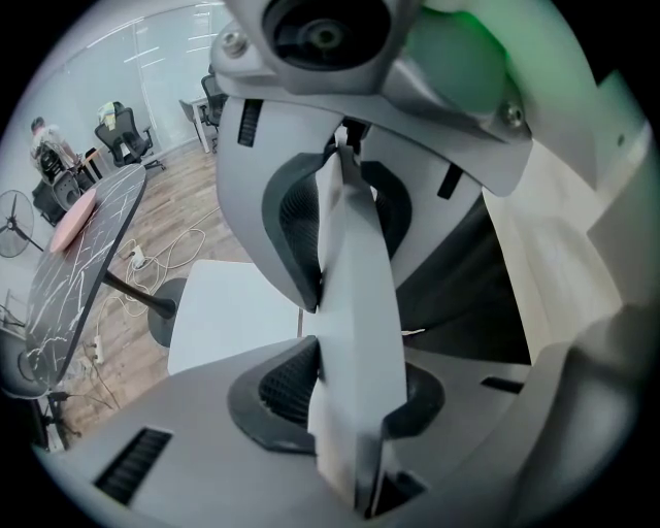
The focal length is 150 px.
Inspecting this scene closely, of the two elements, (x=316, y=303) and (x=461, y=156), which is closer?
(x=461, y=156)

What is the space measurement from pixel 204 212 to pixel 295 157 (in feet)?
4.795

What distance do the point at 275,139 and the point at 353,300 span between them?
2.71 inches

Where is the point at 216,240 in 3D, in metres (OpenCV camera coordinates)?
(-0.808, -0.154, 0.945)

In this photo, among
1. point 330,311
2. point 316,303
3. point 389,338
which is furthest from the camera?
point 316,303

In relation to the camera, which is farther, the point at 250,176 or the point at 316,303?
the point at 316,303

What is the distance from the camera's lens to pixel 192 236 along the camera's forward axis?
92.0 centimetres

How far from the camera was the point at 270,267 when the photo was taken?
0.285ft

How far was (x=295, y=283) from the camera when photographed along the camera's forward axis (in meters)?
0.093

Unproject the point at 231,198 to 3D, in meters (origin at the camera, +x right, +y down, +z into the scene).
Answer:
(-0.048, -0.031, 0.064)

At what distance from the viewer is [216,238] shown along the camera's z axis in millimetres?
950

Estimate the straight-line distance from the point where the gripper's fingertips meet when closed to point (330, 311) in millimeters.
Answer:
54

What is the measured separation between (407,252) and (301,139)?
0.236 feet

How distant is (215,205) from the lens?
1.088 metres

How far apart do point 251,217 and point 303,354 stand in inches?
2.73

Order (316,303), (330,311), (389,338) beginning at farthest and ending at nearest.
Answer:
1. (316,303)
2. (330,311)
3. (389,338)

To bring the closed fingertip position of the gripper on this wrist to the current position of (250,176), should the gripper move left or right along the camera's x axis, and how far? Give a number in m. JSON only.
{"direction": "left", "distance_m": 0.043}

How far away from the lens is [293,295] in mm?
100

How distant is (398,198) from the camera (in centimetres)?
6.5

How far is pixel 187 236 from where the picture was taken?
910 millimetres

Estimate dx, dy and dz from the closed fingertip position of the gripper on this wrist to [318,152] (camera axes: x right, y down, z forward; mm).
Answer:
(-13, -96, -57)

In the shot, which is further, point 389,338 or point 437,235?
point 437,235

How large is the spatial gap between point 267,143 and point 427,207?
0.243 feet

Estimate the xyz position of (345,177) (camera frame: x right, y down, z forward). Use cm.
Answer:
(0.8, -4.4, 7.4)

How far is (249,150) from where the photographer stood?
52mm
